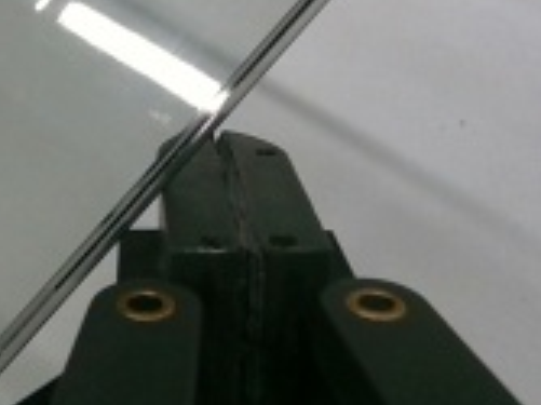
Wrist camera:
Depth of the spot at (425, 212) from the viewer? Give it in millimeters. around 141 millimetres
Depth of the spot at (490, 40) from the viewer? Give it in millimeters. around 165 millimetres
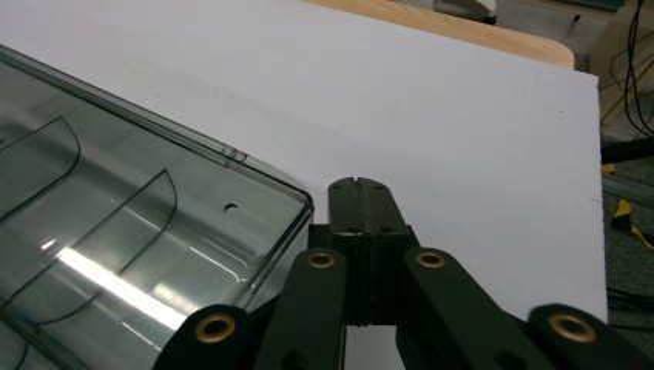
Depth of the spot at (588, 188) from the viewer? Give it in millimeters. around 159 millimetres
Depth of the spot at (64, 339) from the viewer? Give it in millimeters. around 108 millimetres
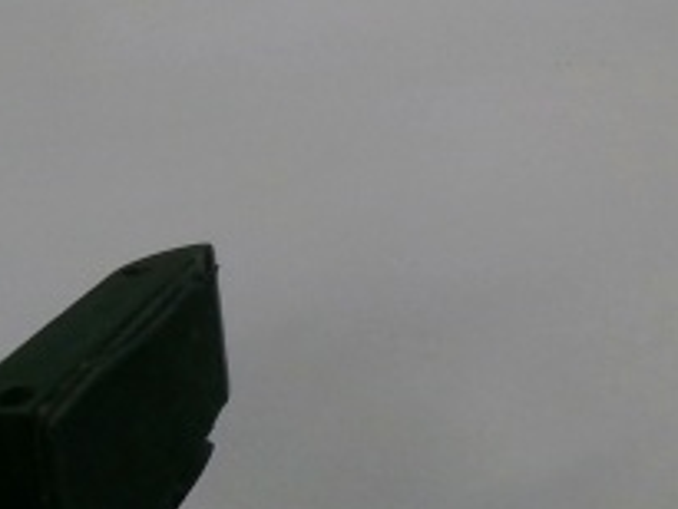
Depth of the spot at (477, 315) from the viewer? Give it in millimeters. around 189 millimetres
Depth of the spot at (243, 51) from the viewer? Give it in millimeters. around 296 millimetres
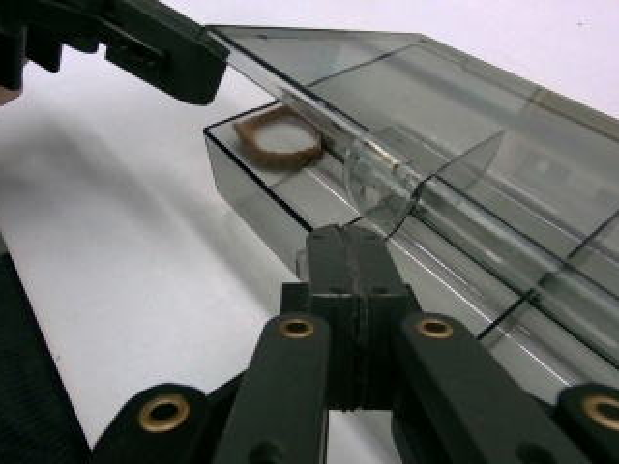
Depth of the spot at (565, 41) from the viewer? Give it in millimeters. around 321 millimetres
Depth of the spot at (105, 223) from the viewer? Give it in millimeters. around 191 millimetres
